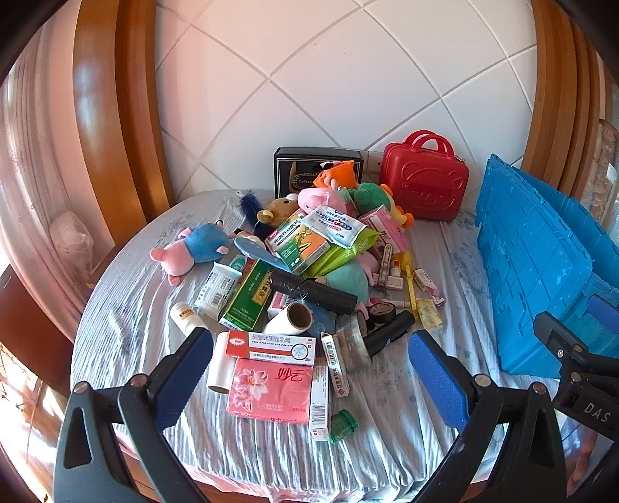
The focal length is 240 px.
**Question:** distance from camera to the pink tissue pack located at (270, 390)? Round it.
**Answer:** 28 centimetres

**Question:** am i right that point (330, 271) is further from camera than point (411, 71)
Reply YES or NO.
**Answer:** NO

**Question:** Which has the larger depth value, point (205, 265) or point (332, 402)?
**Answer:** Point (205, 265)

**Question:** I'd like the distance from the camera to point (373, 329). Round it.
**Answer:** 40 centimetres

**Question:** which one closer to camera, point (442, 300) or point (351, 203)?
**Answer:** Point (442, 300)

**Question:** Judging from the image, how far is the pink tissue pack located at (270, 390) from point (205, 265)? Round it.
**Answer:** 35 centimetres

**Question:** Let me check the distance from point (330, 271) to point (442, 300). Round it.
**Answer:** 25 centimetres

